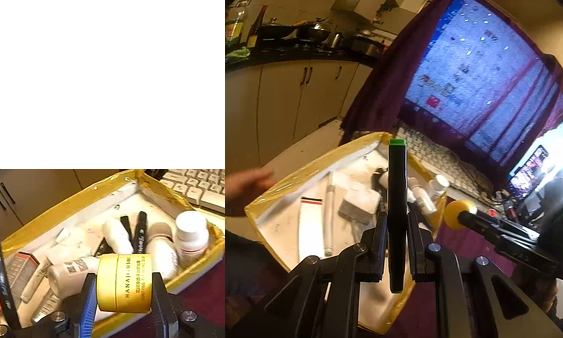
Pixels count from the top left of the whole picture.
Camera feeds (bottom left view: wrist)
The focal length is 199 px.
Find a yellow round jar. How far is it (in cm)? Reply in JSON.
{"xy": [125, 283], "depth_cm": 10.8}
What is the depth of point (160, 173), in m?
0.326
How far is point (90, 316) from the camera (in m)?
0.088
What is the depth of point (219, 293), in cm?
18.2
